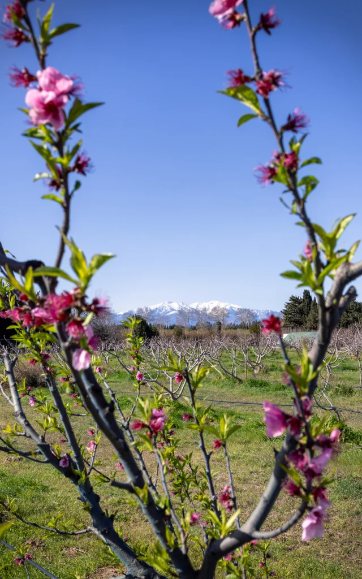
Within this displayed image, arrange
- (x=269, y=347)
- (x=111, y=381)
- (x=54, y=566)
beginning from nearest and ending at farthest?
(x=54, y=566) → (x=111, y=381) → (x=269, y=347)

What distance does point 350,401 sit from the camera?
1139cm

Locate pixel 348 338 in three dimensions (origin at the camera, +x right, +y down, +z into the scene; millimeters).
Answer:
(8609, 2549, 19125)

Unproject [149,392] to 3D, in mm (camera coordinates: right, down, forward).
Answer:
(-1129, 3692, 13352)

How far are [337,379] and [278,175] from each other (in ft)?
51.1

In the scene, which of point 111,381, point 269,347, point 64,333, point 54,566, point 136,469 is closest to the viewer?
point 64,333

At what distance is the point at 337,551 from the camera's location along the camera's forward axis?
4145 mm

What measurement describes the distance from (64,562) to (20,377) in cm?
1084

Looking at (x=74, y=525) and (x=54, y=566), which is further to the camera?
(x=74, y=525)

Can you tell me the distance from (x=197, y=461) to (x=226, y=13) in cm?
729

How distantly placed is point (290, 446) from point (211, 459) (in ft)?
23.0

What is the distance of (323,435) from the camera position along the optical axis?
0.96 m

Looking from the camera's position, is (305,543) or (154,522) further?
(305,543)

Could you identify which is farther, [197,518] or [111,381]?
[111,381]

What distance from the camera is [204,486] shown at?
7.27 ft

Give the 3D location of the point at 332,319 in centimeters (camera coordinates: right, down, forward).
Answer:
(34, 7, 83)

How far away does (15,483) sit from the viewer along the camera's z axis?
5812mm

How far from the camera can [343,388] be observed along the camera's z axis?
12.1 meters

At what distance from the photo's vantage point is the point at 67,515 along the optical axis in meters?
4.88

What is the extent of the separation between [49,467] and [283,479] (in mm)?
7158

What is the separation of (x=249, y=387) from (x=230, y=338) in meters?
15.5

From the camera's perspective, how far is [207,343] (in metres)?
22.2

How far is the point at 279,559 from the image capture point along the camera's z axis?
4055 mm
